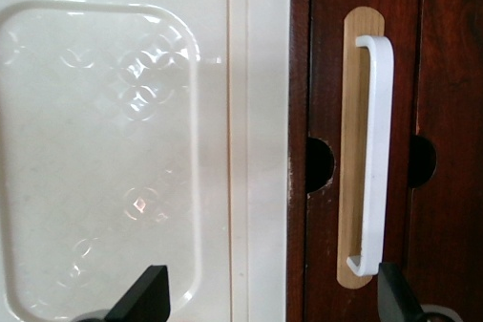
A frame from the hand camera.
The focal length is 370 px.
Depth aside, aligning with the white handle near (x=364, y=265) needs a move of 0.058 meters to the right and 0.051 meters down.
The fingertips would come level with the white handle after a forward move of 0.081 meters.
